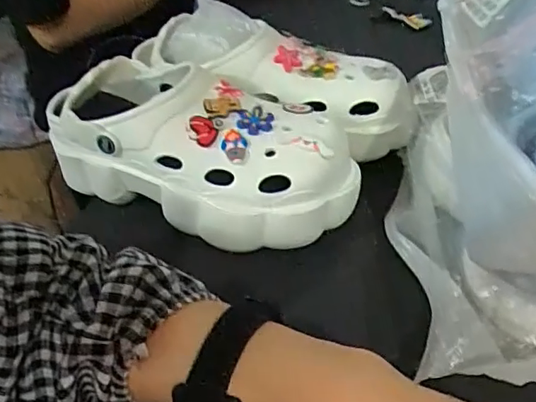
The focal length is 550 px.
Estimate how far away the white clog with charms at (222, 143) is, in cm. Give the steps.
Edges: (48, 102), (351, 215)
True span: about 25.9 cm
Span in pixels = sqrt((351 - 48)^2 + (215 - 102)^2) = 323 px
Depth = focal length * true span / span in pixels = 550 * 25.9 / 323 = 44.1 cm
